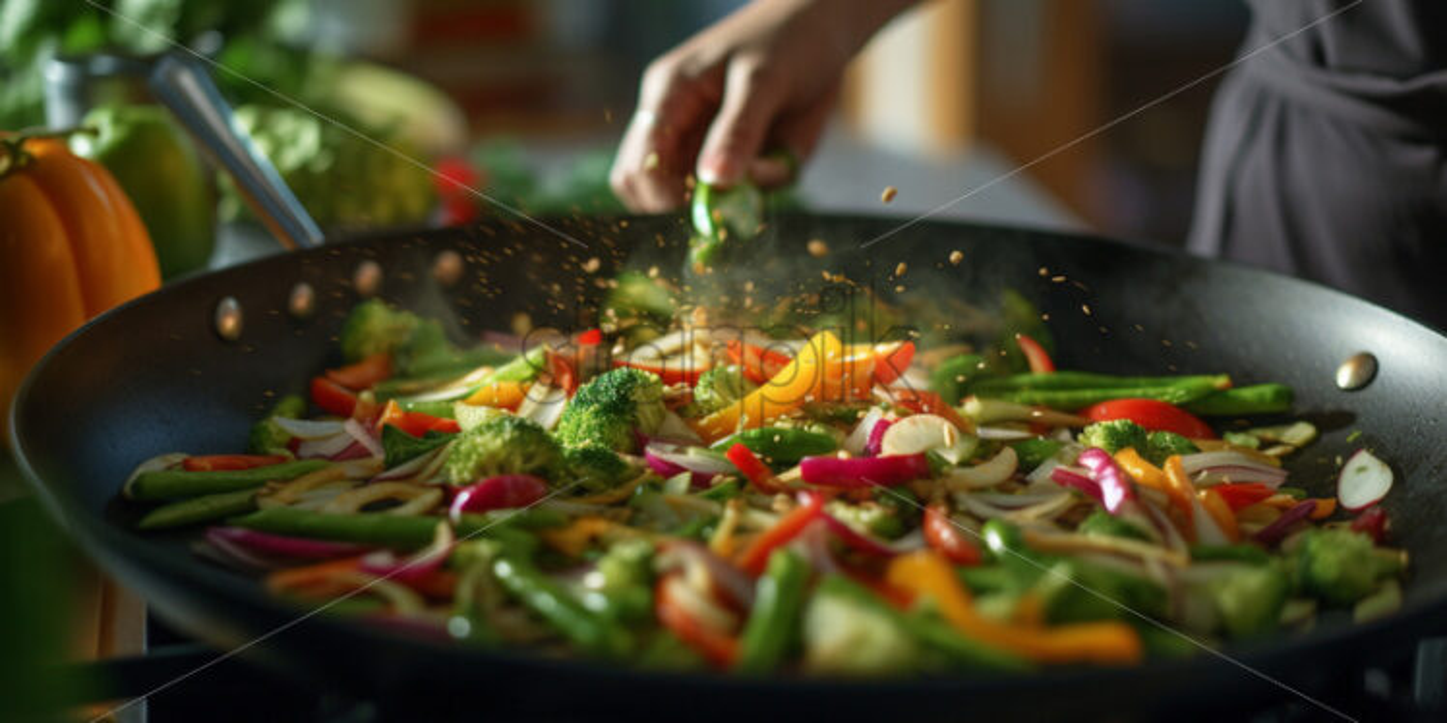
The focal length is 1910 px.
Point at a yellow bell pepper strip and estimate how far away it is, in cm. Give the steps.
Position in the image: (1012, 635)
Edge pixels: (886, 573), (1138, 662)
Size in pixels = √((1138 − 886)² + (662 − 573)²) = 267 px
Actual size ≈ 6.5 cm
Depth = focal length × actual size / size in pixels = 1910 × 6.5 / 267 = 46.5 cm
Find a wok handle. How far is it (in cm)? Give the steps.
Position in the image: (233, 149)
Edge pixels: (159, 60), (312, 246)
Size in pixels = √((312 − 159)² + (246 − 60)²) = 241 px
Actual size ≈ 8.9 cm
Depth = focal length × actual size / size in pixels = 1910 × 8.9 / 241 = 70.5 cm
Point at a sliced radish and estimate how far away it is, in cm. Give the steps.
Position in the image: (929, 437)
Edge pixels: (885, 433), (977, 443)
Size in pixels = √((977 − 885)² + (443 − 433)²) = 93 px
Actual size ≈ 2.9 cm
Depth = focal length × actual size / size in pixels = 1910 × 2.9 / 93 = 59.6 cm
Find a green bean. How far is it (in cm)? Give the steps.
Position in the image: (1092, 381)
Edge pixels: (970, 385), (1229, 379)
Size in pixels = √((1229 − 970)² + (385 − 379)²) = 259 px
Actual size ≈ 9.3 cm
Depth = focal length × actual size / size in pixels = 1910 × 9.3 / 259 = 68.6 cm
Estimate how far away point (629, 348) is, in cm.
70.6
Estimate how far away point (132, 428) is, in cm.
60.0
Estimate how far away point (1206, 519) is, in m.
0.562
